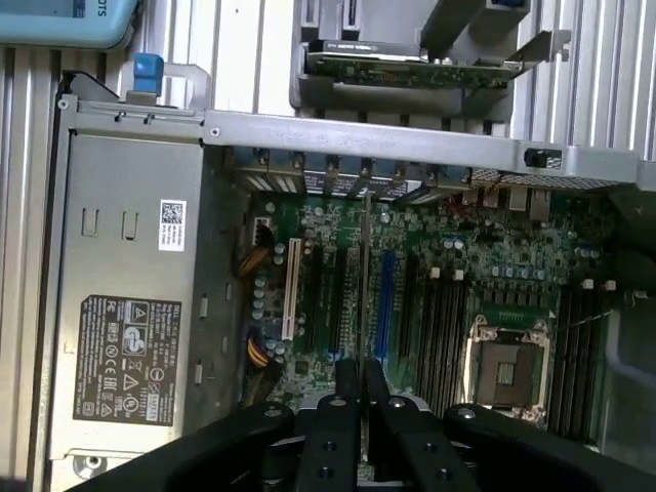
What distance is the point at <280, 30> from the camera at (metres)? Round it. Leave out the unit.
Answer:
0.37
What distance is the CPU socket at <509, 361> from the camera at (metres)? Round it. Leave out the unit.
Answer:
0.36
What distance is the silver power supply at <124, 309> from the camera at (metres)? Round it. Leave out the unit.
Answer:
0.20
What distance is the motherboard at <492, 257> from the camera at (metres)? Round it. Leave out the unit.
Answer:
0.36
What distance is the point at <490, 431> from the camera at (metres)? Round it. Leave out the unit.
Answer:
0.09
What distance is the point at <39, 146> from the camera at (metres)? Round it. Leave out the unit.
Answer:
0.36
